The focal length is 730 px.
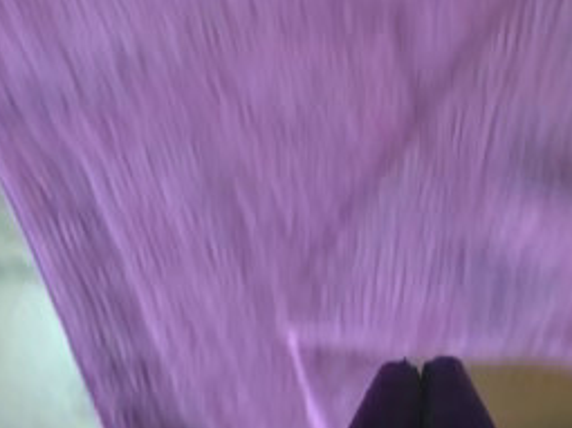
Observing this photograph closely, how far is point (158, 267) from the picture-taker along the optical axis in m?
0.257

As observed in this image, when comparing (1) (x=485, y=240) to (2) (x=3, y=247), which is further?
(2) (x=3, y=247)

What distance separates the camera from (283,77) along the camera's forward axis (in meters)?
0.236

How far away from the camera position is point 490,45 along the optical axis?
8.79 inches

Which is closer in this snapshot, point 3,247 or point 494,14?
point 494,14

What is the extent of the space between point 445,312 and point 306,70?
0.093 metres

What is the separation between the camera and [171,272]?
25.6cm

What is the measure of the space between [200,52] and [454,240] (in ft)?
0.338

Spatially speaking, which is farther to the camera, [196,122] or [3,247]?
[3,247]

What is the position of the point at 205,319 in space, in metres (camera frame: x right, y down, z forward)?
(-0.026, 0.035, 0.258)

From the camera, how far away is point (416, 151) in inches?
9.23

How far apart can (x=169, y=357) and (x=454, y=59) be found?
13.9cm

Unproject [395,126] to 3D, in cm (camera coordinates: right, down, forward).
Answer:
(3.6, -2.8, 23.4)

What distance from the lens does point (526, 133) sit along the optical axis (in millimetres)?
227

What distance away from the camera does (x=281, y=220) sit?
0.247 metres

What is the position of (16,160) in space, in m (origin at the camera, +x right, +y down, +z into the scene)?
(-0.087, -0.019, 0.257)

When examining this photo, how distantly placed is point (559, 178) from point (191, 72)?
12.5 centimetres

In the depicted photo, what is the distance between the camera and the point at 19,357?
272mm

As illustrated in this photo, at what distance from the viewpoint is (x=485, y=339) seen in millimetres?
244

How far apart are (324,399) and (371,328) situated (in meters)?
0.029

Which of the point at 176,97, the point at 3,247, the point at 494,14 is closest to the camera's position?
the point at 494,14

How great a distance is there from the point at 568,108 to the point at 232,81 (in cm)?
11.0

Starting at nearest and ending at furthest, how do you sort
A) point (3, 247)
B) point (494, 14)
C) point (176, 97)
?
point (494, 14) < point (176, 97) < point (3, 247)
